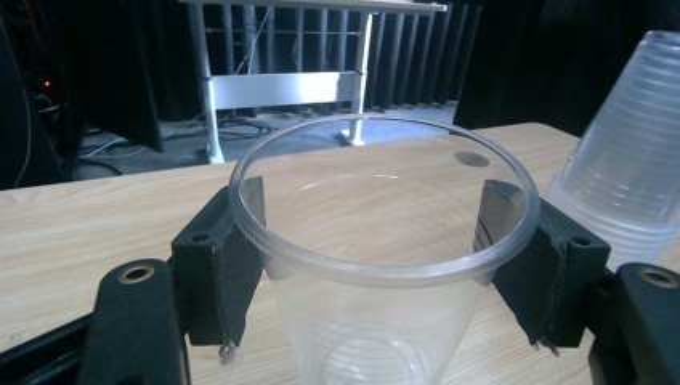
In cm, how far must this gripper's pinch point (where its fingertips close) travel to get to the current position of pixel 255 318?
15.4

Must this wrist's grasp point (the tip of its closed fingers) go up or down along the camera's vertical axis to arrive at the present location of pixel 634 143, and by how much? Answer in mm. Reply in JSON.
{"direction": "up", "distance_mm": 34}

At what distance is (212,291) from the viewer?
7.2 centimetres

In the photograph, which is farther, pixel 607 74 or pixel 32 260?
pixel 607 74

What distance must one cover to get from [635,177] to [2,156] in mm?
1488

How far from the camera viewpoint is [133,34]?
4.086 ft

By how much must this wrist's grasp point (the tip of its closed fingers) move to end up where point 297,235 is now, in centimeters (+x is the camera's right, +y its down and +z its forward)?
(-2.4, 0.7, 0.3)

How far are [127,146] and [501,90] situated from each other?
1.751m

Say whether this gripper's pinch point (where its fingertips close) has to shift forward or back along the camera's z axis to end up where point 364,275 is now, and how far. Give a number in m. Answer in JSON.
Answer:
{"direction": "back", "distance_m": 0.054}

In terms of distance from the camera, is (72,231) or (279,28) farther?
(279,28)

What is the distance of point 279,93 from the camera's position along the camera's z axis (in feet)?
5.403

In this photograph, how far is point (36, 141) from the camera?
3.697 feet

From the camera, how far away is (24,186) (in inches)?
45.87

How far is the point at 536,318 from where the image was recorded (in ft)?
0.244

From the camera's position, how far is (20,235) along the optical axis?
0.281 meters

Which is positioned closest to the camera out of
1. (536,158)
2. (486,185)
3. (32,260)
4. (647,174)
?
(486,185)

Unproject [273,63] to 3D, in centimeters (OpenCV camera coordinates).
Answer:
(-38.2, -74.4, 199.5)

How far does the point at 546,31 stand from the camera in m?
1.305

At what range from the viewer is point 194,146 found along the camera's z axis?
1.787m

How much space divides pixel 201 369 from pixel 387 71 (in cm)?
232.7

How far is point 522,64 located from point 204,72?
128.1 cm

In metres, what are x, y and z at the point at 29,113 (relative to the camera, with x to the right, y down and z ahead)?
(-0.960, -0.247, 1.070)

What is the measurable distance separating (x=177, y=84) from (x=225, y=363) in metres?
2.061

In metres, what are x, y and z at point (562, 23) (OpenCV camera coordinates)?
(0.837, -0.640, 1.301)

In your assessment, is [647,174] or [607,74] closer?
[647,174]

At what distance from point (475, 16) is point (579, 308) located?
268.8cm

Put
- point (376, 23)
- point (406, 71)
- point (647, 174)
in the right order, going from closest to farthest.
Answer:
point (647, 174), point (376, 23), point (406, 71)
